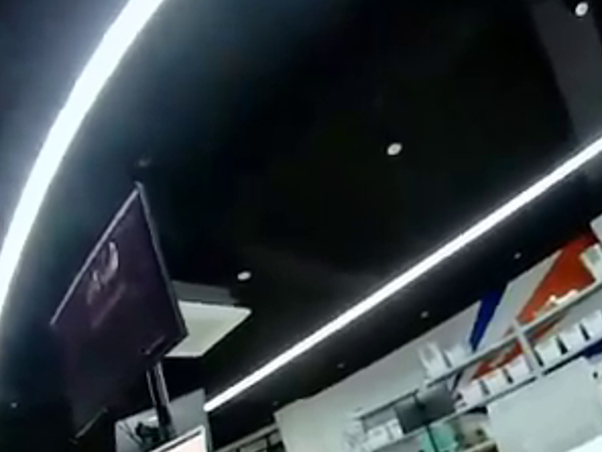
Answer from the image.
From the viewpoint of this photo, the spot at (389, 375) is 5.45 m away.
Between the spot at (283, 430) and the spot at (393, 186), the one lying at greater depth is the spot at (283, 430).
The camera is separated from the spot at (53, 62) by 1.80 m.
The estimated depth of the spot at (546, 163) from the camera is 3.59 m.
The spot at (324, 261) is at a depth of 3.86 m.
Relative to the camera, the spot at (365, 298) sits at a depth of 4.24 m.
